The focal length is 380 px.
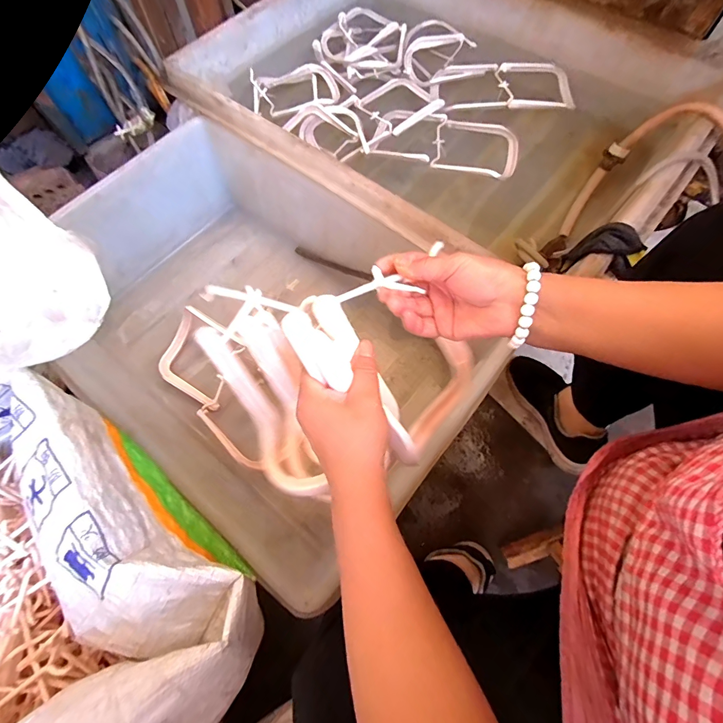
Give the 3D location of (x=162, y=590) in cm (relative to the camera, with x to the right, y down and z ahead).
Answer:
(-19.2, 22.1, 36.9)

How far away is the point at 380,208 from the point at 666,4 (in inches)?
34.79

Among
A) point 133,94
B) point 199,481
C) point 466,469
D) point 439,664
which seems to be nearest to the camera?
point 439,664

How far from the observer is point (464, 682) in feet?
0.829

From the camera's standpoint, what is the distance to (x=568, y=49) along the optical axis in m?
0.974

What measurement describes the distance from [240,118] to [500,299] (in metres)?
0.766

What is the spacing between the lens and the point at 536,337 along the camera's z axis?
0.329 meters

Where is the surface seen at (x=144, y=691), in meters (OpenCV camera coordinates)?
(-0.189, 0.289, 0.333)

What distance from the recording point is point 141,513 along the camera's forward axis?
0.425 m

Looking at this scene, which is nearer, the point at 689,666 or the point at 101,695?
the point at 689,666

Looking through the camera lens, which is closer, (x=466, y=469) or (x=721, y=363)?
(x=721, y=363)

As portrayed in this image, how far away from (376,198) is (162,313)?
0.576 meters

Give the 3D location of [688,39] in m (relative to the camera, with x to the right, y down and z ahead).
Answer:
(0.736, -0.723, 0.857)

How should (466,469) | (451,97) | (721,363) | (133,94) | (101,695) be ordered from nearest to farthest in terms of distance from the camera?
1. (721,363)
2. (101,695)
3. (466,469)
4. (133,94)
5. (451,97)

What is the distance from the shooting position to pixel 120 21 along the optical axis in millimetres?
861

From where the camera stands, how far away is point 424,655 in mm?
250

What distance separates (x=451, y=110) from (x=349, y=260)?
1.471ft

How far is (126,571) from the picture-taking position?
1.151 feet

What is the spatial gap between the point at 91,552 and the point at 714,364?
0.554m

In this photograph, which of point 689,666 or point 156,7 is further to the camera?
point 156,7

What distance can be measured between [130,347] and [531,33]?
1261 mm

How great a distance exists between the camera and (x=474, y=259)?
32.4 cm

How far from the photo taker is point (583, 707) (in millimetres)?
303
